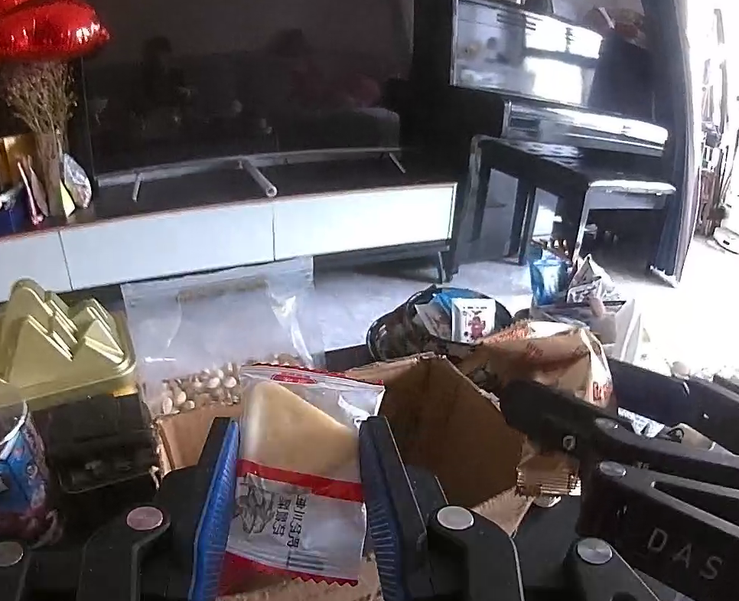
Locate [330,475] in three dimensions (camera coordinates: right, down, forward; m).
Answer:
(-0.009, 0.044, 0.112)

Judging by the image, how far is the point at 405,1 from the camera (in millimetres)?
1509

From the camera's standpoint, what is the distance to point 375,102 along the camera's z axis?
1674 mm

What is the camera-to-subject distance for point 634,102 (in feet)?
6.71

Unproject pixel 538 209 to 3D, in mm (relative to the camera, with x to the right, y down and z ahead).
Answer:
(767, -403, 1987)

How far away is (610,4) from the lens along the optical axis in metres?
2.01

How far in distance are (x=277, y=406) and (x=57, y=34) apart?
131.9 centimetres

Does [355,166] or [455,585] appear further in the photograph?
[355,166]

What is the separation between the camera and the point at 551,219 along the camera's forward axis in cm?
205.2

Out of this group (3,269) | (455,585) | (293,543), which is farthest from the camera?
(3,269)

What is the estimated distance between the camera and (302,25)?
141.1cm

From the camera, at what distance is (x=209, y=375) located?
53.0 centimetres

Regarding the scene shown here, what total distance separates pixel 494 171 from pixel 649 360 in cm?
178.8

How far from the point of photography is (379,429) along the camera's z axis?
113mm

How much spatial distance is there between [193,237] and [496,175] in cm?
146.2

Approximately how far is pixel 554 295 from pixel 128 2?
144.4cm

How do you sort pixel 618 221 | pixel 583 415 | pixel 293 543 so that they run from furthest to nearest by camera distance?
pixel 618 221, pixel 583 415, pixel 293 543

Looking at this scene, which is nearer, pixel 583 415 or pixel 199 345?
pixel 583 415

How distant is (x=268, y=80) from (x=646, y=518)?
5.411ft

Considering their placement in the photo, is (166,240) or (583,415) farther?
(166,240)

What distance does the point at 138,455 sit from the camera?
1.199ft

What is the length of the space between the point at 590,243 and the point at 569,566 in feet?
8.59

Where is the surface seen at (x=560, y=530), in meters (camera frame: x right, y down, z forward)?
(0.200, 0.225, 0.405)
